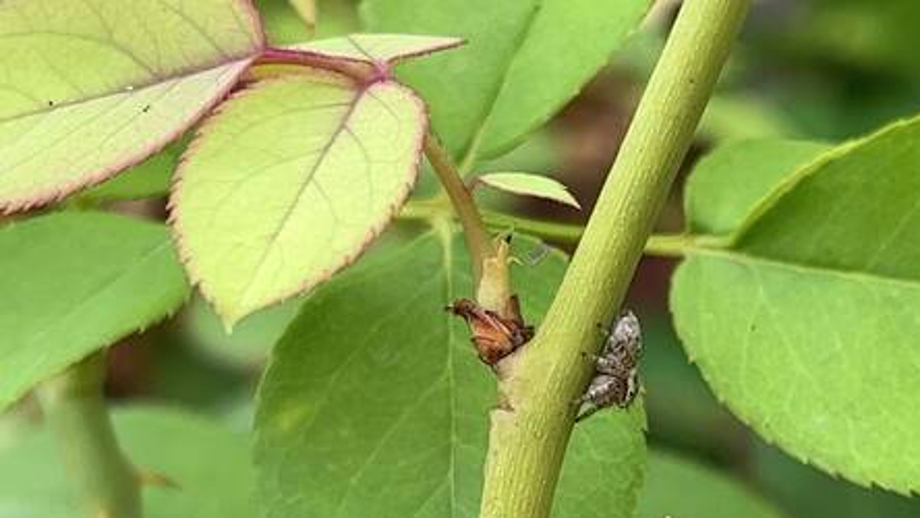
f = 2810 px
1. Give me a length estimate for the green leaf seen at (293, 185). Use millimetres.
17 millimeters
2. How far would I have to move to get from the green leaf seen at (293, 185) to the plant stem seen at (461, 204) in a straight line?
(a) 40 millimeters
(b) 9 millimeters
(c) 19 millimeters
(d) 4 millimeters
c
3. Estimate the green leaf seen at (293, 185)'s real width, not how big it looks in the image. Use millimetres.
12 millimeters
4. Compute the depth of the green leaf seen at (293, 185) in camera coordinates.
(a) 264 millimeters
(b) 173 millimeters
b
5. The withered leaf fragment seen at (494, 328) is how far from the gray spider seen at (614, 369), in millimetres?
8 millimeters
